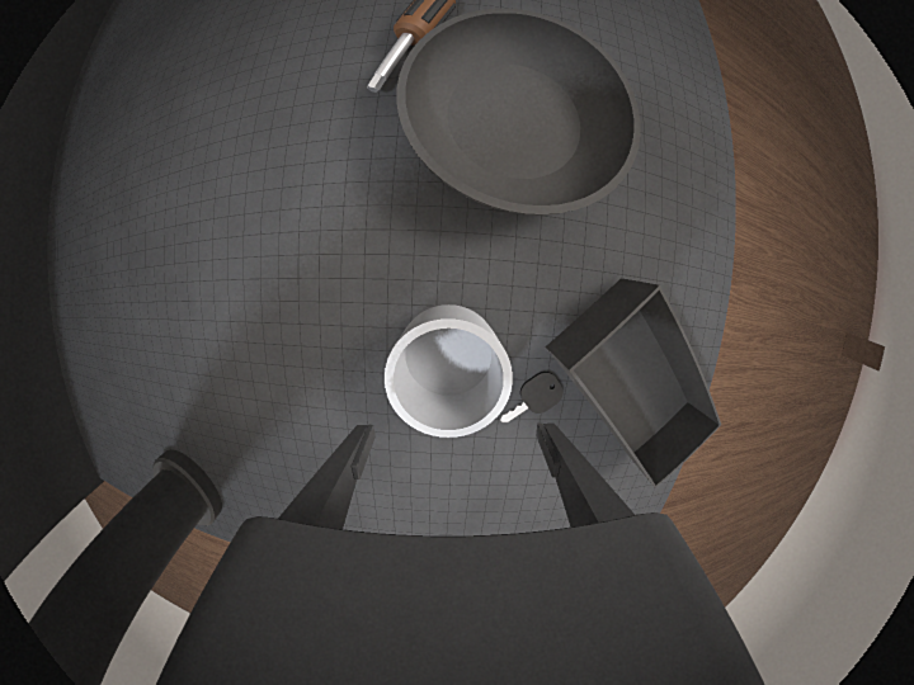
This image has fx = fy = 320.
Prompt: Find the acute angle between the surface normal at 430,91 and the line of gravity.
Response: Approx. 41°.

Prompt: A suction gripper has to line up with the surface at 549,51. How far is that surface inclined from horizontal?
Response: Approx. 46°.

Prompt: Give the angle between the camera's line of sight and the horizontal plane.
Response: Approx. 75°.

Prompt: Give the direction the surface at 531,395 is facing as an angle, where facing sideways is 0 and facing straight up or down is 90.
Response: Approx. 90°.

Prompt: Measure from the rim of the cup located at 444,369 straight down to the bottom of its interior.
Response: Approx. 0.043 m.

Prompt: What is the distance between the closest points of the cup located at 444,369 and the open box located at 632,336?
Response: Approx. 0.031 m.

